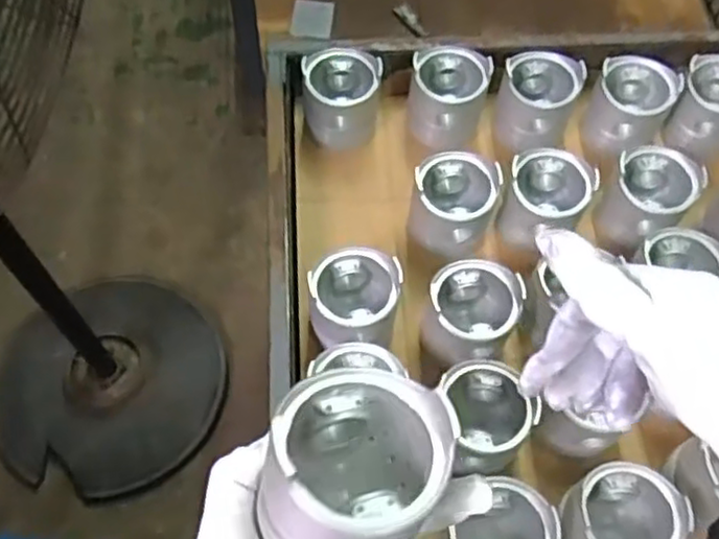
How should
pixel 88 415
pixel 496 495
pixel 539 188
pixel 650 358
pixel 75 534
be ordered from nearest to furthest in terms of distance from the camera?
pixel 650 358 → pixel 496 495 → pixel 539 188 → pixel 75 534 → pixel 88 415

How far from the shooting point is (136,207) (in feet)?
5.107

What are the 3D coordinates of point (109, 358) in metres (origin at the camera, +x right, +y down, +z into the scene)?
(-0.430, 0.154, 1.259)

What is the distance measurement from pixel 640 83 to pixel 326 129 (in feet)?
1.176

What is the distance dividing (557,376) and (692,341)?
3.00 inches

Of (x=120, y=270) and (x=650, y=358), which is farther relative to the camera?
(x=120, y=270)

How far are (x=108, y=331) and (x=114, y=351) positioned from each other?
43mm

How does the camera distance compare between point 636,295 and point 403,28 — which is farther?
point 403,28

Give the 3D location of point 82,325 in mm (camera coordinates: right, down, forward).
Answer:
(-437, 88, 1153)

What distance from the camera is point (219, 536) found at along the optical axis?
367mm

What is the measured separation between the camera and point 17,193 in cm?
156.3

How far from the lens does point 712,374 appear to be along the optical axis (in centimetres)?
30.2

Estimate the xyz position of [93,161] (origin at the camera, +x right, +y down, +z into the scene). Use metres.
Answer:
(-0.585, -0.238, 1.609)

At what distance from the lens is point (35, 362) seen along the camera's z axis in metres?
1.319

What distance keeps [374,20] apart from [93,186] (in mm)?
700

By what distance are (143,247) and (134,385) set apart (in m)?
0.323

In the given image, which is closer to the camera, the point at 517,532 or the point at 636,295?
the point at 636,295

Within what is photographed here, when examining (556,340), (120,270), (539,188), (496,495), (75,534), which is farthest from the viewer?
(120,270)

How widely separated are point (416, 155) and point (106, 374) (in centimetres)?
72.7

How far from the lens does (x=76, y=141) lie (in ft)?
5.331

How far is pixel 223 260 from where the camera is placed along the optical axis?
1.454 m

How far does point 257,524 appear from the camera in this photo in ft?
1.243

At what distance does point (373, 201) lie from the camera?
2.702 ft
